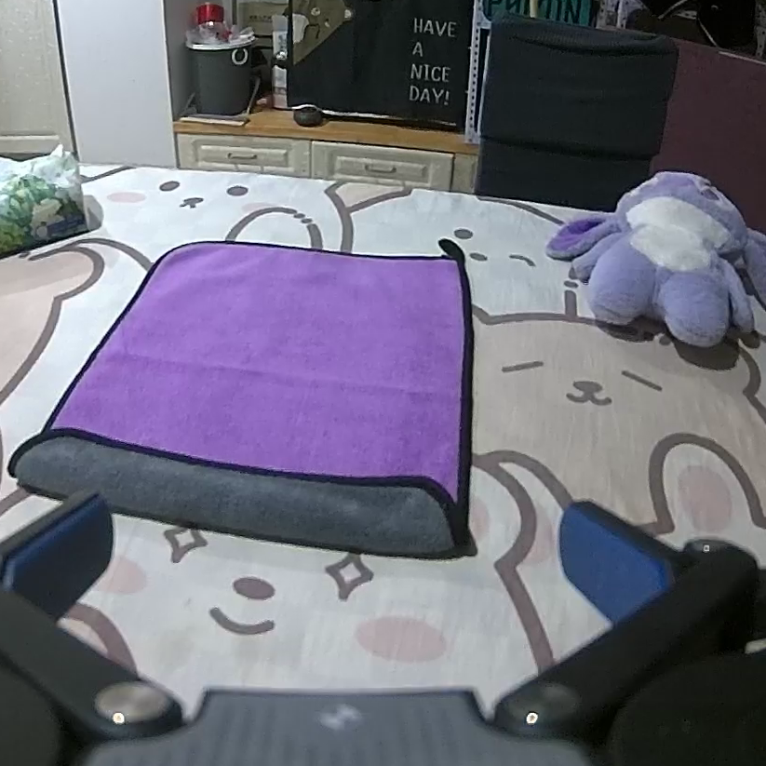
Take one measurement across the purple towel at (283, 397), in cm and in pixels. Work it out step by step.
Physical size ≈ 30.5 cm
Endpoints: (65, 394), (469, 401)
Size in the image = √((469 − 65)² + (401 − 394)²) = 404 px
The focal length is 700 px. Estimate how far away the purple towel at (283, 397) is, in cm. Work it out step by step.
Depth = focal length × physical size / size in the image = 700 × 30.5 / 404 = 52.8 cm
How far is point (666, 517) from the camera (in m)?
0.419
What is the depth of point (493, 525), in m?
0.420
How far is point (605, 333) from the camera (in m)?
0.579
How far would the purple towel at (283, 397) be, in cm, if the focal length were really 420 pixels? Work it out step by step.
Depth = focal length × physical size / size in the image = 420 × 30.5 / 404 = 31.7 cm
